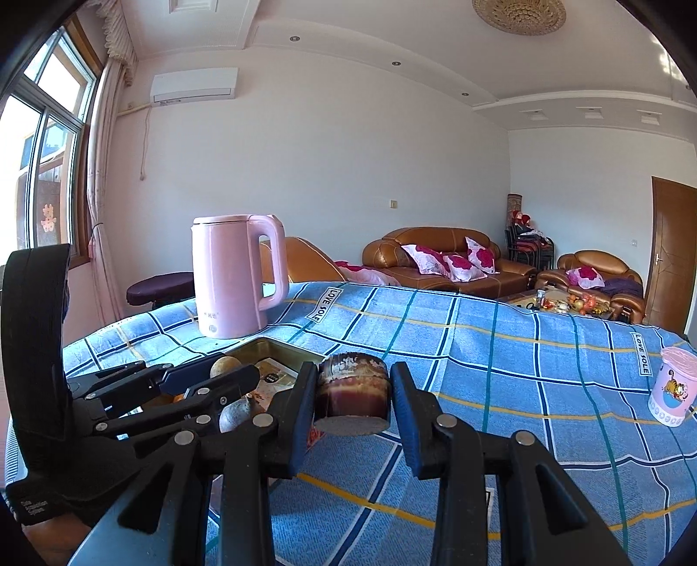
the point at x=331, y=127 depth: 7.4 ft.
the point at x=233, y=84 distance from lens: 5.1 ft.
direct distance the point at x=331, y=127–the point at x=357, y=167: 1.6 ft.
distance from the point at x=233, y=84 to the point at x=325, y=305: 7.6 ft.
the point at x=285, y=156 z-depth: 7.0 ft.
